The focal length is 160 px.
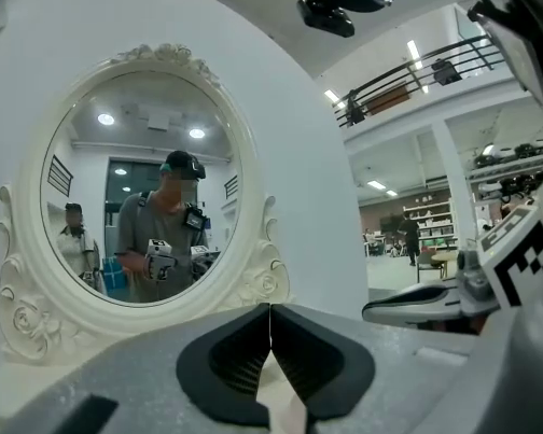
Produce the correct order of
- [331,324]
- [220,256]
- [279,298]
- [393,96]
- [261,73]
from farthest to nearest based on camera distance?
1. [393,96]
2. [261,73]
3. [279,298]
4. [220,256]
5. [331,324]

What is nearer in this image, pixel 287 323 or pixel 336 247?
pixel 287 323

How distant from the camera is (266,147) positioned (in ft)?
1.592

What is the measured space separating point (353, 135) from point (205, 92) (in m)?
3.405

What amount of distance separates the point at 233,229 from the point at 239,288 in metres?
0.136

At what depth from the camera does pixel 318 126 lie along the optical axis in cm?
80.5

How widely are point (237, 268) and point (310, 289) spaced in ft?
0.968

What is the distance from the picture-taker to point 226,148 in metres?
0.427

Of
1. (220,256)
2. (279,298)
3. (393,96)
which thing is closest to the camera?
(220,256)

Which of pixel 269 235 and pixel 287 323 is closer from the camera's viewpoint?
pixel 287 323

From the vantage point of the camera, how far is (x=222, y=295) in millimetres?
302

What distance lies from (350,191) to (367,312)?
0.892 metres

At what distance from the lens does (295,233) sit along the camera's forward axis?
1.648ft

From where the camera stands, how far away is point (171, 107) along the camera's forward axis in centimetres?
34.3

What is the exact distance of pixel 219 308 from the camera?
303 millimetres

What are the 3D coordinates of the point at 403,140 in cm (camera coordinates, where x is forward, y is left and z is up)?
(235.1, -239.2, 141.5)

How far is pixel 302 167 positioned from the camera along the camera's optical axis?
601 mm

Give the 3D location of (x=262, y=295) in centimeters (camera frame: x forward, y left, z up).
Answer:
(35.4, 2.1, -18.4)

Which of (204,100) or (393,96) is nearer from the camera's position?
(204,100)

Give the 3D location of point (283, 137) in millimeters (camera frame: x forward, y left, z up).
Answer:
(560, -45, 290)

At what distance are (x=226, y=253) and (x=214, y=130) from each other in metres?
0.334

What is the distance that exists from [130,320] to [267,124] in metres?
0.623

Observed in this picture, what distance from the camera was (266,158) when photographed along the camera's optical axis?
475 millimetres
